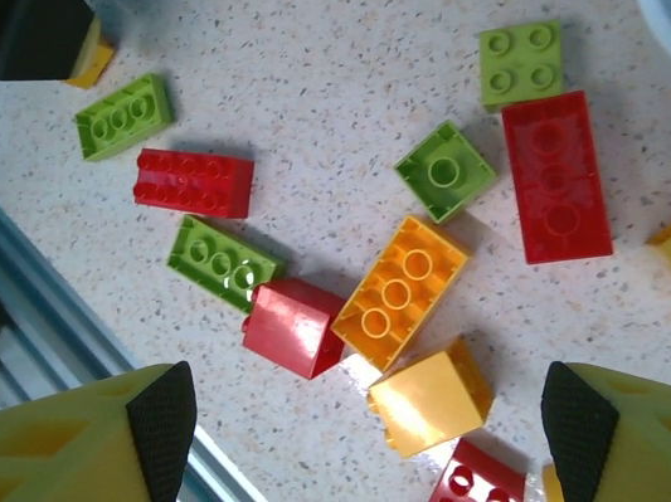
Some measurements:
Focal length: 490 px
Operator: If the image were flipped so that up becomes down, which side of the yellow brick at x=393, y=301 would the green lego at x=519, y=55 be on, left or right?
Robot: right
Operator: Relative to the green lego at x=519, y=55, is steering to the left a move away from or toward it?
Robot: away from
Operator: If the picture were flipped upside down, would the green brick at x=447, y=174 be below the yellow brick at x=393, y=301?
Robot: yes
